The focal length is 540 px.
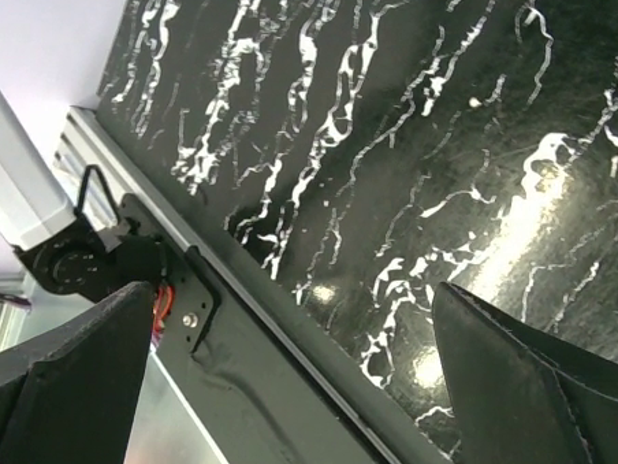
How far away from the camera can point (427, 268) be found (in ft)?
1.16

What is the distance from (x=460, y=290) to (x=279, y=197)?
1.055 ft

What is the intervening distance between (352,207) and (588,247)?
0.16 m

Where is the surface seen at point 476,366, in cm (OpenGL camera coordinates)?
(3.6, -2.8, -11.5)

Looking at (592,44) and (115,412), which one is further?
(592,44)

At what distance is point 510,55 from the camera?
322mm

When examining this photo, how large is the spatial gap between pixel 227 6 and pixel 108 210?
0.890 feet

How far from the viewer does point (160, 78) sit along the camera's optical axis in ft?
1.89

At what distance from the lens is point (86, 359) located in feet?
0.33

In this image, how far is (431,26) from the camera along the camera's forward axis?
1.178ft

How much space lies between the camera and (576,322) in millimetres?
293

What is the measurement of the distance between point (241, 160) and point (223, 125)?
0.04m

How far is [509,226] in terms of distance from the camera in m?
0.32

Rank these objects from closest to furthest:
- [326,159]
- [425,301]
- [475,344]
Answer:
1. [475,344]
2. [425,301]
3. [326,159]

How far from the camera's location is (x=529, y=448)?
0.09 meters

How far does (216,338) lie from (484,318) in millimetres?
402

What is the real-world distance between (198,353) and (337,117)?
25.6cm

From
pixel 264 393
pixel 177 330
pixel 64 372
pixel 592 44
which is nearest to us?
pixel 64 372

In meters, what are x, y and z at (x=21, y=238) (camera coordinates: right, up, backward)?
(-0.228, -0.005, -0.417)

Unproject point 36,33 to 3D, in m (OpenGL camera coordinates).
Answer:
(-0.332, 0.241, -0.636)

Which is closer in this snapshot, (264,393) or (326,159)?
(326,159)

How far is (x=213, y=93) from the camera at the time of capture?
0.51 m

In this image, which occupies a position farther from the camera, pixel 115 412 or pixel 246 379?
pixel 246 379
